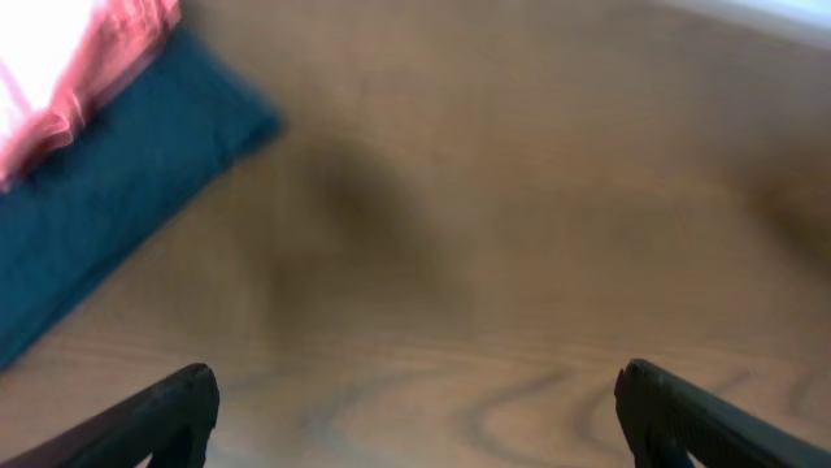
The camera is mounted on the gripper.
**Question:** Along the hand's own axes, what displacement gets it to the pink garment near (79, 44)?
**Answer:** left 18.3 cm, up 6.5 cm and forward 17.6 cm

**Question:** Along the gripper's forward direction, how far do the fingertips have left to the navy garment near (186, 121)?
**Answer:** 21.4 cm

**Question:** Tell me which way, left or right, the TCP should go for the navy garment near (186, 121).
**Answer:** left

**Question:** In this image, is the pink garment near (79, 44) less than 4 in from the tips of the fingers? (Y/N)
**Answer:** N

